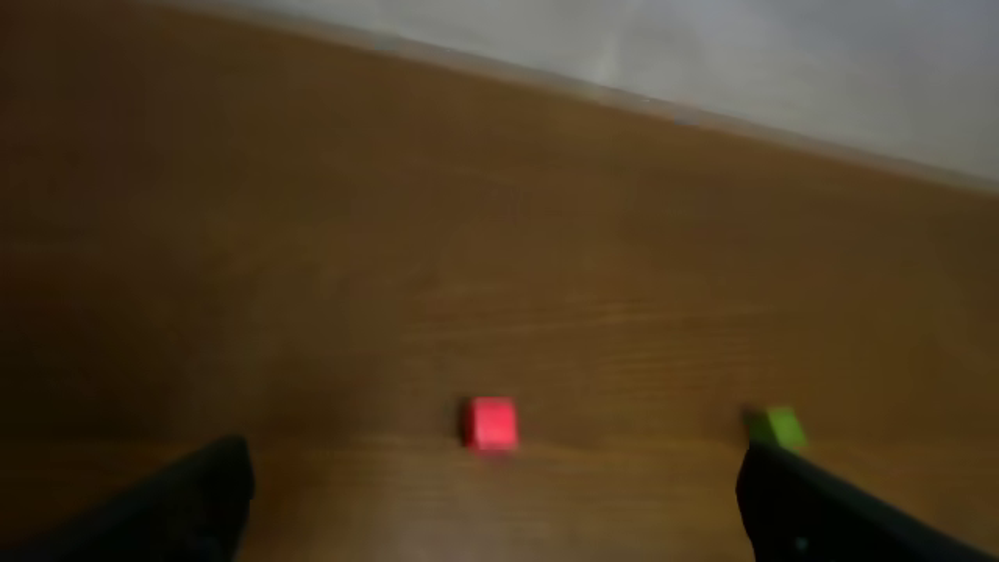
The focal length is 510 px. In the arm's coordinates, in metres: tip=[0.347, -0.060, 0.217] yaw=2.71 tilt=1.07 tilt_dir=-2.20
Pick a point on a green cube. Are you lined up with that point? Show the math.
Green cube: at (776, 428)
Spot straight below the gripper: (365, 550)
Error right in the image ~ 0.284 m
Error up in the image ~ 0.100 m
Image right, in the arm's axes = (cos(yaw), sin(yaw)) = (cos(2.71), sin(2.71)) = (-0.908, 0.418)
Image up, in the arm's axes = (-sin(yaw), cos(yaw)) = (-0.418, -0.908)
Move = error right * image right + error up * image up = 0.284 * (-0.908, 0.418) + 0.100 * (-0.418, -0.908) = (-0.300, 0.028) m
Goal = tip + move = (0.347, -0.060) + (-0.300, 0.028) = (0.047, -0.032) m
Length of the move = sqrt((-0.300)**2 + 0.028**2) = 0.301 m
Lined up (within 0.02 m)? 0.301 >= 0.02, so no
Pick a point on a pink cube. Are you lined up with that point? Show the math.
Pink cube: at (487, 422)
Spot straight below the gripper: (365, 550)
Error right in the image ~ 0.059 m
Error up in the image ~ 0.073 m
Image right, in the arm's axes = (cos(yaw), sin(yaw)) = (cos(2.71), sin(2.71)) = (-0.908, 0.418)
Image up, in the arm's axes = (-sin(yaw), cos(yaw)) = (-0.418, -0.908)
Move = error right * image right + error up * image up = 0.059 * (-0.908, 0.418) + 0.073 * (-0.418, -0.908) = (-0.084, -0.042) m
Goal = tip + move = (0.347, -0.060) + (-0.084, -0.042) = (0.263, -0.102) m
Length of the move = sqrt((-0.084)**2 + (-0.042)**2) = 0.094 m
Lined up (within 0.02 m)? 0.094 >= 0.02, so no
